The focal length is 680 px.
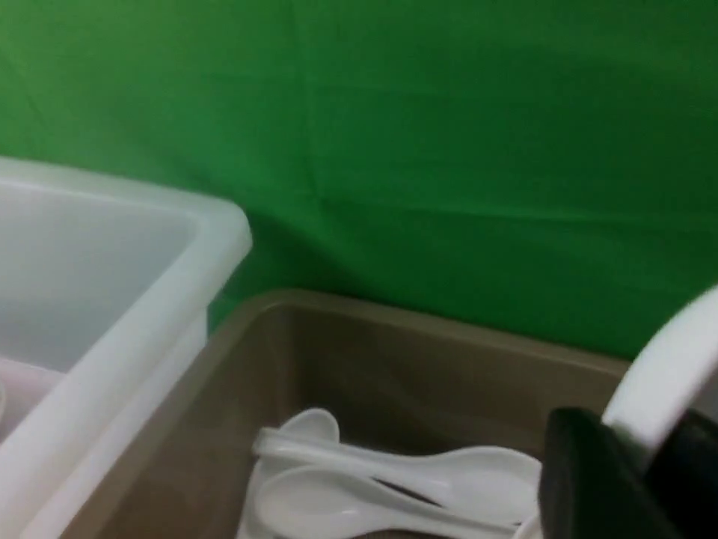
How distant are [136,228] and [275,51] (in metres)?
0.112

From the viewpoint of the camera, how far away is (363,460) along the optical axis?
0.988 ft

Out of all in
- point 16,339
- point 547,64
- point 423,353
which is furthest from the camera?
point 16,339

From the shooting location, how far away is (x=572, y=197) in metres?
0.263

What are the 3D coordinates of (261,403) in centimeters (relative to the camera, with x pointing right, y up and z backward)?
(-4.4, -6.1, -30.7)

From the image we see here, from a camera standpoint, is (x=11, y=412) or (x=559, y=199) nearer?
(x=559, y=199)

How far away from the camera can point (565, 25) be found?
0.737 feet

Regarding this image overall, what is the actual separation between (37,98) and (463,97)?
21.7cm

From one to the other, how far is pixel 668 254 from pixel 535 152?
66 mm

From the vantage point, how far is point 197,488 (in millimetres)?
266

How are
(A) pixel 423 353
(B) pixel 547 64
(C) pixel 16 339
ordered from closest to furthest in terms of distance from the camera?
(B) pixel 547 64 → (A) pixel 423 353 → (C) pixel 16 339

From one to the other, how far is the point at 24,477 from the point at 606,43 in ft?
0.730

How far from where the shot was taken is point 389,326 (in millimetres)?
313

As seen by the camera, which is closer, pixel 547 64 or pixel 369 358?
pixel 547 64

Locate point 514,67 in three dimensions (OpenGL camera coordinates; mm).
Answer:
(55, 71, -240)

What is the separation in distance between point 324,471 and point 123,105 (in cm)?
19.4

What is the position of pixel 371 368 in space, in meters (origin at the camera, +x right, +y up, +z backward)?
(0.006, -0.049, -0.331)

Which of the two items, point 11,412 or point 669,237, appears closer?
point 669,237

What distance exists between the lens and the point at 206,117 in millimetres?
313

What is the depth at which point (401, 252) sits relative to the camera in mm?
316

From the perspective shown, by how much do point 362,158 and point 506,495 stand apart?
6.39 inches

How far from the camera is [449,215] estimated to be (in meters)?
0.293

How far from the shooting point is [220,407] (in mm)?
278
